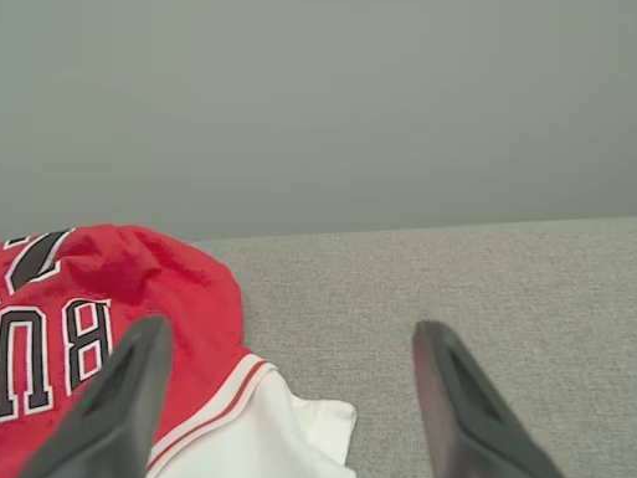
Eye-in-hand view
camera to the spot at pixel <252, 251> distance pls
around 0.439 meters
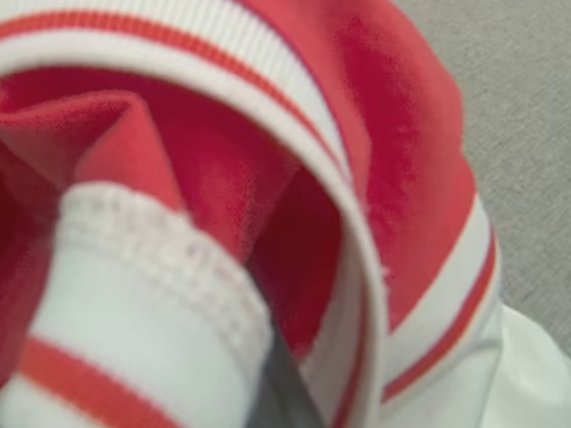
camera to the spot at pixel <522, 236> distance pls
around 0.260 meters
